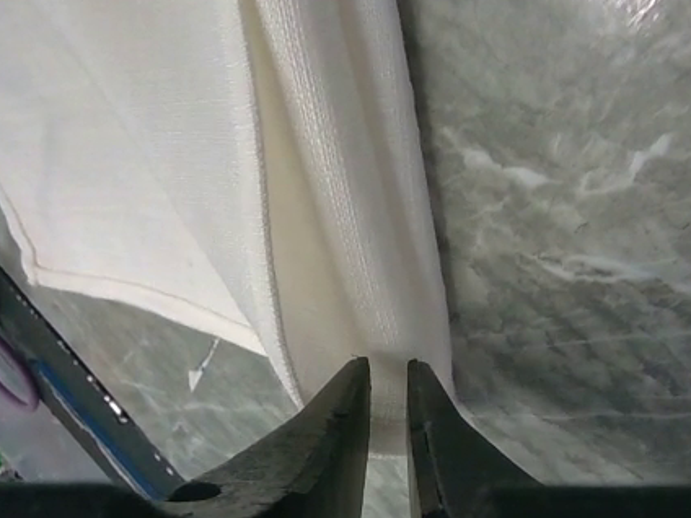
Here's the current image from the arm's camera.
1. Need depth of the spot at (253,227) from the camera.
15.3 cm
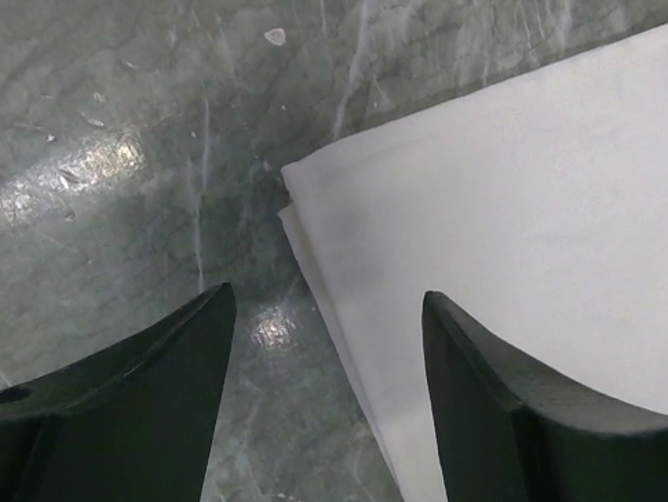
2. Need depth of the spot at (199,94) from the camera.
18.8 cm
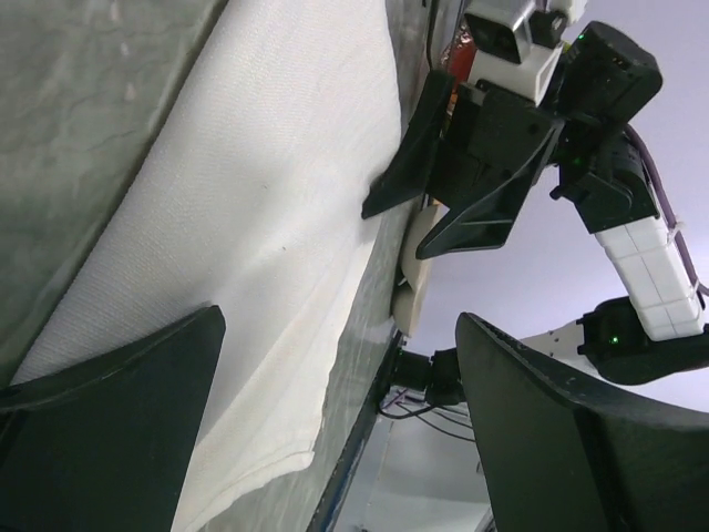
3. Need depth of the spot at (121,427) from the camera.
8.8 cm
